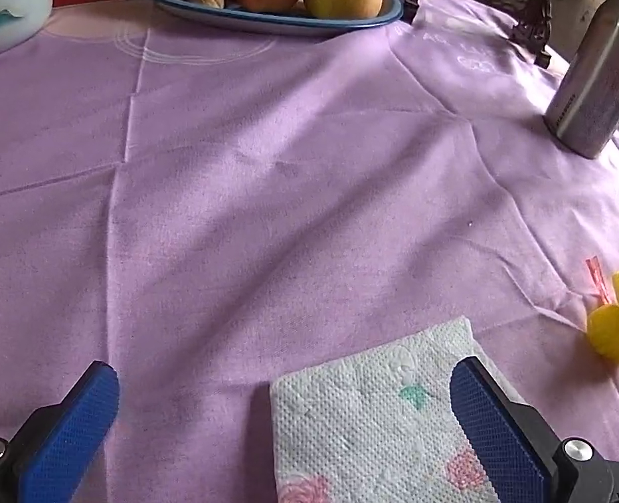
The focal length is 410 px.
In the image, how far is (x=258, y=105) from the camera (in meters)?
0.221

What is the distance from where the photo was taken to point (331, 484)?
109 mm

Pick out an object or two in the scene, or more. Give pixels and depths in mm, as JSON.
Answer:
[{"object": "steel bottle", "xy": [610, 56], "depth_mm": 232}, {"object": "white paper napkin", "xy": [378, 455], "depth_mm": 116}, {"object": "purple tablecloth", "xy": [218, 196], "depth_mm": 174}, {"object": "blue fruit plate", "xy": [270, 22], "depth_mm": 278}]

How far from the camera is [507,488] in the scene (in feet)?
0.238

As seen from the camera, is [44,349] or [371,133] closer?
[44,349]

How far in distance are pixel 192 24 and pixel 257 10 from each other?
59mm

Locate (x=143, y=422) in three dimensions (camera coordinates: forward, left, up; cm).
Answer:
(11.0, 5.0, -5.2)

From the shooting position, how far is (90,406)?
87 millimetres

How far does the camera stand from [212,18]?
28.0cm

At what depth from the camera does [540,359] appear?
0.503 feet

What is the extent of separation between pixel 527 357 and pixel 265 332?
111 mm

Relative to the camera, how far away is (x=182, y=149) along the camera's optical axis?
0.188 metres

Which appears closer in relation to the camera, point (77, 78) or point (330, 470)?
point (330, 470)

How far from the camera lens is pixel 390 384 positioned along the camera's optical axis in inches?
5.17

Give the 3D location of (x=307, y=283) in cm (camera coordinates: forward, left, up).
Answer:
(15.4, 0.1, -1.2)

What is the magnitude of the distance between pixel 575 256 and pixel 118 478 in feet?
0.795

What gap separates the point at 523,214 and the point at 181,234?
183mm

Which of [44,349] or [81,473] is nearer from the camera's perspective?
[81,473]
